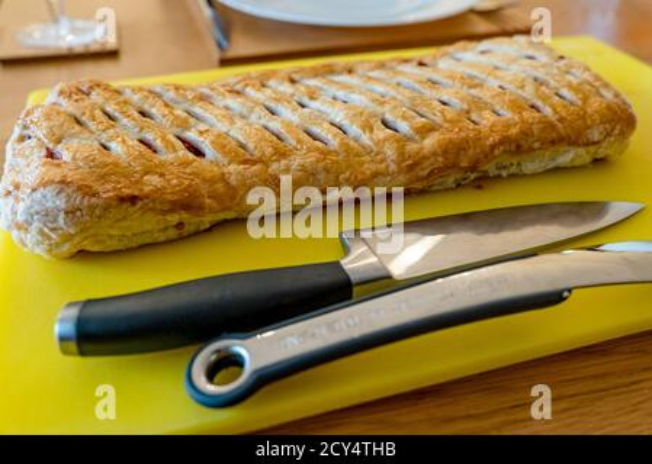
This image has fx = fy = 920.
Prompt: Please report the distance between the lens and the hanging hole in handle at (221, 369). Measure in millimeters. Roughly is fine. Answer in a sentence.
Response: From the viewpoint of this photo, the hanging hole in handle at (221, 369) is 371 millimeters away.

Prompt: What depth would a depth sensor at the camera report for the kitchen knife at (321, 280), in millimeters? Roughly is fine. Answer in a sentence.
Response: The kitchen knife at (321, 280) appears at a camera distance of 397 millimeters.

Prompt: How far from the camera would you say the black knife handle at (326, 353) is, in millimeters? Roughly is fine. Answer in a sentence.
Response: The estimated depth of the black knife handle at (326, 353) from the camera is 361 millimeters.

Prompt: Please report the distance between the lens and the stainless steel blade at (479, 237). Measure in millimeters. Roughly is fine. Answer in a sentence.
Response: The photo places the stainless steel blade at (479, 237) at a depth of 443 millimeters.

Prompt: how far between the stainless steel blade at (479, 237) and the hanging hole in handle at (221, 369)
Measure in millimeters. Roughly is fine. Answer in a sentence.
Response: The hanging hole in handle at (221, 369) lies at a distance from the stainless steel blade at (479, 237) of about 147 millimeters.

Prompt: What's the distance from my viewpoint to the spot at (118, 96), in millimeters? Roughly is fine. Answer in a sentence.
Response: The estimated depth of the spot at (118, 96) from the camera is 489 millimeters.

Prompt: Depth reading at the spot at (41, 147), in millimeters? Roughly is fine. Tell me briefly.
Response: The spot at (41, 147) is at a depth of 444 millimeters.

